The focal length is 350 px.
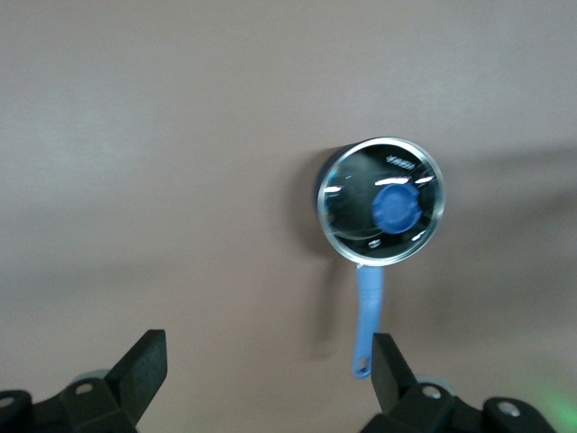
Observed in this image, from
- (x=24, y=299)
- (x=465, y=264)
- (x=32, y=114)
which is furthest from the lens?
(x=465, y=264)

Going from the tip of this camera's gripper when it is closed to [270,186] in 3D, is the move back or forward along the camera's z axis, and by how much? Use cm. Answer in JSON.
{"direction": "forward", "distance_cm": 36.3}

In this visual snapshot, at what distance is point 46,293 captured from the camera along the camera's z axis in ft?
1.693

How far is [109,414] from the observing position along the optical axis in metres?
0.087

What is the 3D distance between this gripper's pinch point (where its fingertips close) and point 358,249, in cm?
31.8

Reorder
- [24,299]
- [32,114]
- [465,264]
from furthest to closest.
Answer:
[465,264] > [24,299] > [32,114]

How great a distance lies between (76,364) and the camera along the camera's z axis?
0.541 meters

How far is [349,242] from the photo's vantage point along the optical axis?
1.520 feet

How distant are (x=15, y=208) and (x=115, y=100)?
21.0cm

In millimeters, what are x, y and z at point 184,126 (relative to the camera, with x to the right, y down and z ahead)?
(-153, -134, 498)

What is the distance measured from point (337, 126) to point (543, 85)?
33.7 centimetres

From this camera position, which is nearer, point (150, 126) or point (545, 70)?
point (150, 126)

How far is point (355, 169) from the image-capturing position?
1.470ft

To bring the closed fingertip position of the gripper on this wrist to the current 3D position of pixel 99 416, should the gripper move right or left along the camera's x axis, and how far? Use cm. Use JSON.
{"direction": "left", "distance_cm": 3.8}

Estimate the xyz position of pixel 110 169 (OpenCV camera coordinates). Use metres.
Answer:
(-0.258, -0.073, 0.496)

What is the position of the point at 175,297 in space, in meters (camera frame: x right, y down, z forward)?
(-0.180, 0.119, 0.540)

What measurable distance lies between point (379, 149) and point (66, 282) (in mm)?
489

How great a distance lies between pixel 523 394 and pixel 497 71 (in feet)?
1.898

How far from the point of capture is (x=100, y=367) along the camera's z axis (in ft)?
1.792

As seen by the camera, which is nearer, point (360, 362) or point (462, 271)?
point (360, 362)

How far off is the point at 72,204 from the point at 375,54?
19.31 inches

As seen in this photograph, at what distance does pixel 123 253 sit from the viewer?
0.519 m

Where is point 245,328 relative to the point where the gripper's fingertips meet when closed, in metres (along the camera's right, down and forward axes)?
(-0.063, 0.112, 0.398)

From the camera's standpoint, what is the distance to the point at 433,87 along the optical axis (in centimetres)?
52.8

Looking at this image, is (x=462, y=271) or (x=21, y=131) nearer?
(x=21, y=131)

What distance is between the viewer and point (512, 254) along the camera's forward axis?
0.593 meters

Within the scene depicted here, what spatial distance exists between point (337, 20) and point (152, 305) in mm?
505
